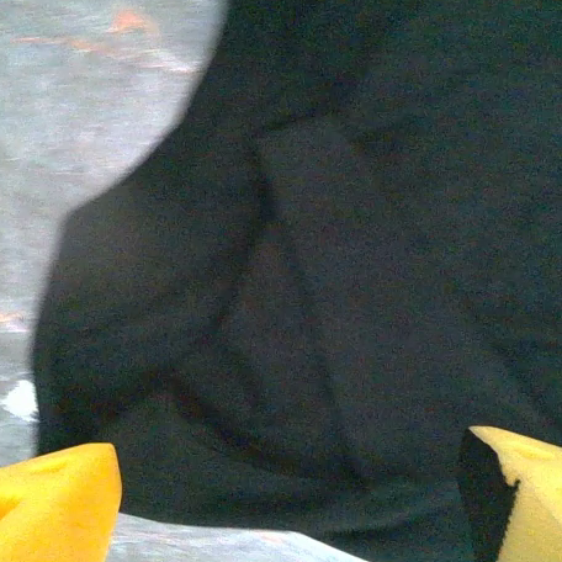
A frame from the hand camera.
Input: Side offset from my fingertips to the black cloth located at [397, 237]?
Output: Roughly 5.5 cm right for the black cloth.
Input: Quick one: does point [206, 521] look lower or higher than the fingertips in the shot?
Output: Point [206, 521] is lower in the shot.
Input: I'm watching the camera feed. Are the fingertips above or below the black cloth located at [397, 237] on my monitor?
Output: In the 2D image, the fingertips are below the black cloth located at [397, 237].
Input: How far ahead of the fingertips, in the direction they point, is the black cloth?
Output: Roughly 15.9 cm.
